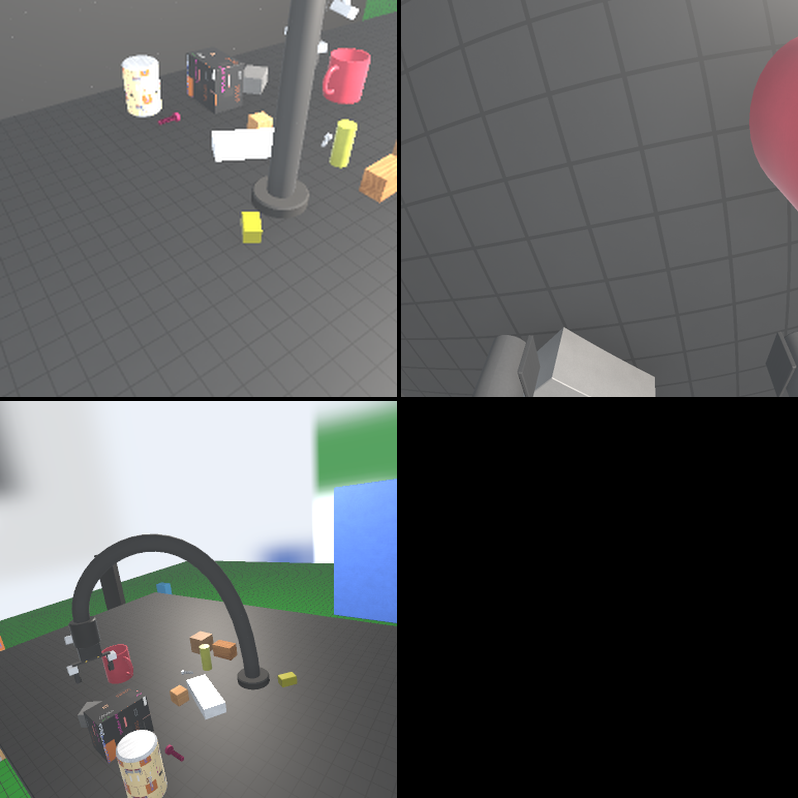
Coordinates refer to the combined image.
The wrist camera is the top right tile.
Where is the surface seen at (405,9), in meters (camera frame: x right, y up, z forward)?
(-0.092, 0.088, 0.136)

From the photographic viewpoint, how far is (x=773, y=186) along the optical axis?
0.155 m

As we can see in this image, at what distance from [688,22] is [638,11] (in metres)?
0.021

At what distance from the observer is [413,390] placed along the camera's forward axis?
0.857 ft

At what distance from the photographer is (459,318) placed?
210mm

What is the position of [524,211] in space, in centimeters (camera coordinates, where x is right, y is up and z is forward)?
(-3.7, -0.7, 17.3)

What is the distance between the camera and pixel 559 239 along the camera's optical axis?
177 mm

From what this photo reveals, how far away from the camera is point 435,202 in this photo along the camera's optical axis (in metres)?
0.176

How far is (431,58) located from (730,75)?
0.134 meters

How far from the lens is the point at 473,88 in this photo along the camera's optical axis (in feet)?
0.492

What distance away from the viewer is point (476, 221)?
17.8 centimetres

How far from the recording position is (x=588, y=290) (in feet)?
0.620

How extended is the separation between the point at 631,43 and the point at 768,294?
0.150 m

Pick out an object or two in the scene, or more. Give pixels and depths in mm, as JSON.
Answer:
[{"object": "block", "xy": [587, 372], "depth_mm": 185}]
